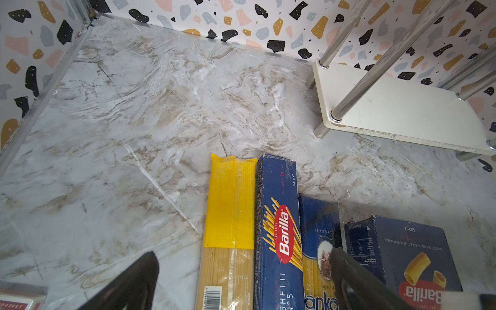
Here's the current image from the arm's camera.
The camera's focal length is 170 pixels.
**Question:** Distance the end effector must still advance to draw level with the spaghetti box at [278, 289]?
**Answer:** 0.079 meters

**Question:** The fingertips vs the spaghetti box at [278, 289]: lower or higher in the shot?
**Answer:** Higher

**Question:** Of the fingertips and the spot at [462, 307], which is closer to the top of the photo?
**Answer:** The fingertips

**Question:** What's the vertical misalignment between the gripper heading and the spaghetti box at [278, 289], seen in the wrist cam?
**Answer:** 0.172 meters down

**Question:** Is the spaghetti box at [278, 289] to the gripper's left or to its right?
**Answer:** Right

